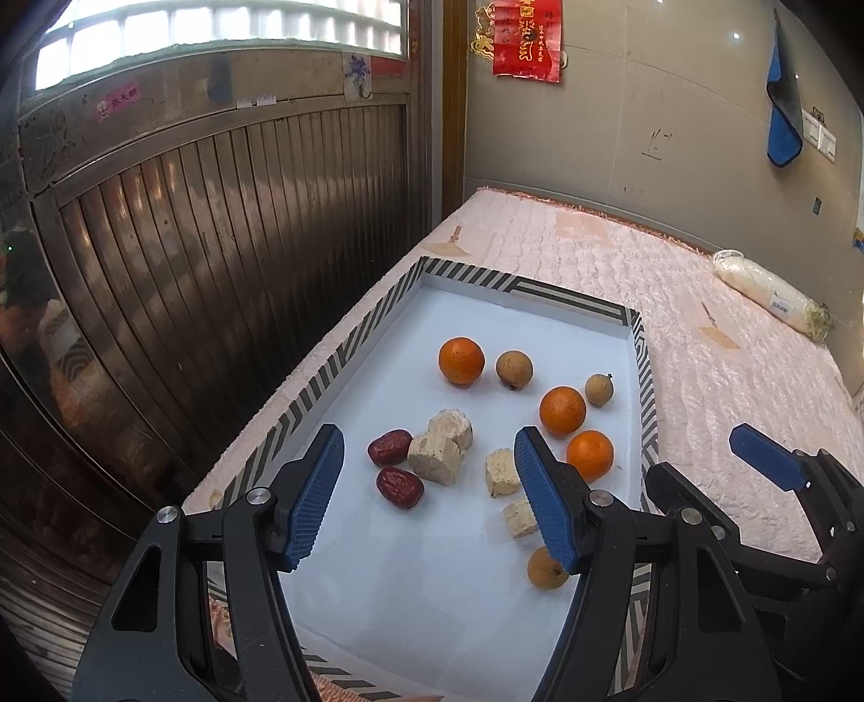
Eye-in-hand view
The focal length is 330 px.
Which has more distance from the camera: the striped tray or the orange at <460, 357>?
striped tray
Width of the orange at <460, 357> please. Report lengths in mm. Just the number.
33
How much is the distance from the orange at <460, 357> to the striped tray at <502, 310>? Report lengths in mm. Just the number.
110
